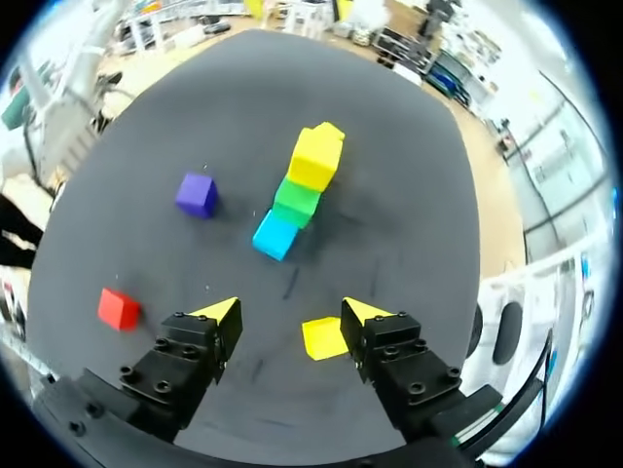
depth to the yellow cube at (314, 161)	12.8 cm
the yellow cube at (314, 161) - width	3.0 cm
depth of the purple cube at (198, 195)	16.6 cm
